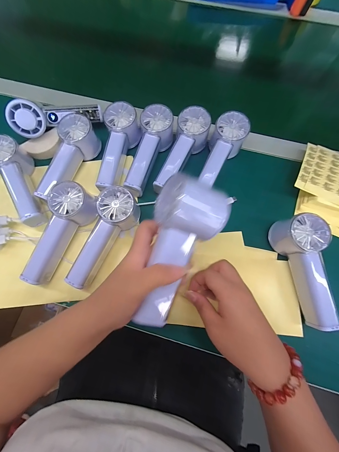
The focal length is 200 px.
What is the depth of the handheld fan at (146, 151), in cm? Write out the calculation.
Edges: (161, 104), (139, 197)
Physical size ≈ 15.8 cm
Apparent size = √((161 - 139)² + (197 - 104)²) = 96 px
Distance from the camera = focal length · physical size / apparent size = 200 · 15.8 / 96 = 32.9 cm
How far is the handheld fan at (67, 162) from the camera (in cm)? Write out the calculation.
Edges: (75, 113), (45, 200)
Physical size ≈ 15.3 cm
Apparent size = √((75 - 45)² + (200 - 113)²) = 92 px
Distance from the camera = focal length · physical size / apparent size = 200 · 15.3 / 92 = 33.3 cm
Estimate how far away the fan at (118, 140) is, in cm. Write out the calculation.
Edges: (124, 102), (115, 185)
Physical size ≈ 14.2 cm
Apparent size = √((124 - 115)² + (185 - 102)²) = 83 px
Distance from the camera = focal length · physical size / apparent size = 200 · 14.2 / 83 = 34.2 cm
